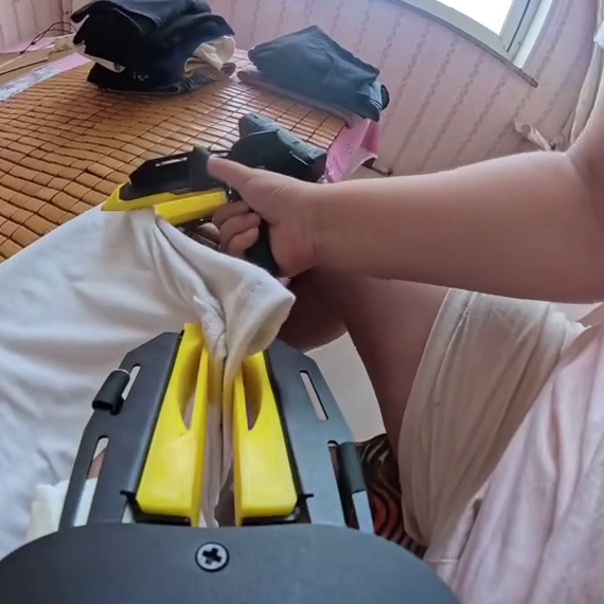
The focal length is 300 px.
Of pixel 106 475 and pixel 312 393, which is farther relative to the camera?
pixel 312 393

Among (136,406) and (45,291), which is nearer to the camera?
(136,406)

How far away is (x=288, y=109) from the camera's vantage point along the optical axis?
0.524 meters

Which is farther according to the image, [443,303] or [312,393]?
[443,303]

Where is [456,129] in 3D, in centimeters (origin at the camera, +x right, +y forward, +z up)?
(71.2, 113.7, 73.9)

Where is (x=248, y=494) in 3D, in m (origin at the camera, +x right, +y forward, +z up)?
(-0.010, 0.058, -0.043)

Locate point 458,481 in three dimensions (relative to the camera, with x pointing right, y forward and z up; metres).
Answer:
(0.115, 0.174, -0.117)

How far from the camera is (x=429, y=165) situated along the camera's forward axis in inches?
51.71

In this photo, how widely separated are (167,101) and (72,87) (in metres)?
0.278

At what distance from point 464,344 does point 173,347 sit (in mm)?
198

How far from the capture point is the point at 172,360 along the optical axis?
0.289 feet

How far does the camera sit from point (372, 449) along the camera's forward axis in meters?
0.254

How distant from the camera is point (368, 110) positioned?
20.68 inches

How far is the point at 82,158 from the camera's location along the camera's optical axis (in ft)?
1.010

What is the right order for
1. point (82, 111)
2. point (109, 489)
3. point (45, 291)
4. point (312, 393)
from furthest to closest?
point (82, 111)
point (45, 291)
point (312, 393)
point (109, 489)

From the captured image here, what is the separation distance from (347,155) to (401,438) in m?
0.484

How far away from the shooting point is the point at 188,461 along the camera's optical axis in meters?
0.061

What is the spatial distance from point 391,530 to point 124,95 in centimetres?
76.1

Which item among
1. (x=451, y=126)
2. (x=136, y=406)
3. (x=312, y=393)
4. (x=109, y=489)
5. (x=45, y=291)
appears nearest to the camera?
(x=109, y=489)

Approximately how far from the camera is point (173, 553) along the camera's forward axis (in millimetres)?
38

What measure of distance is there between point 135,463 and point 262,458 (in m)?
0.031

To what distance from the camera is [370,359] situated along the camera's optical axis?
0.283 meters

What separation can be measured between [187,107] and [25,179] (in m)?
0.300
